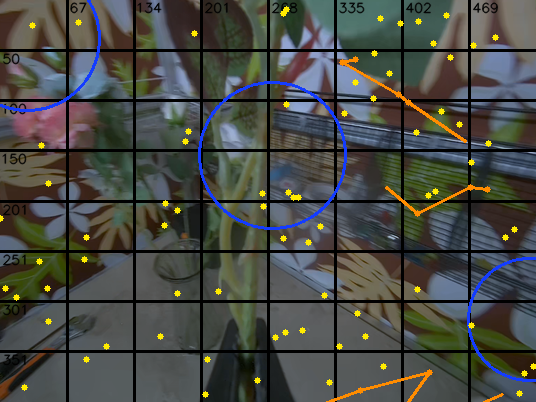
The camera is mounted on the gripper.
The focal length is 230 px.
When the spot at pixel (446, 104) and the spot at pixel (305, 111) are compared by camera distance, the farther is the spot at pixel (305, 111).
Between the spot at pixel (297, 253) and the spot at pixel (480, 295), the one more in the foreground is the spot at pixel (480, 295).
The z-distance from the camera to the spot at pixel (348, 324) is 550 millimetres.
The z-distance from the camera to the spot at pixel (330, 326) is 541 millimetres.
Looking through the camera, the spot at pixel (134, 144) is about 389 millimetres away.
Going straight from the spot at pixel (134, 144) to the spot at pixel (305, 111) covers 332 millimetres.
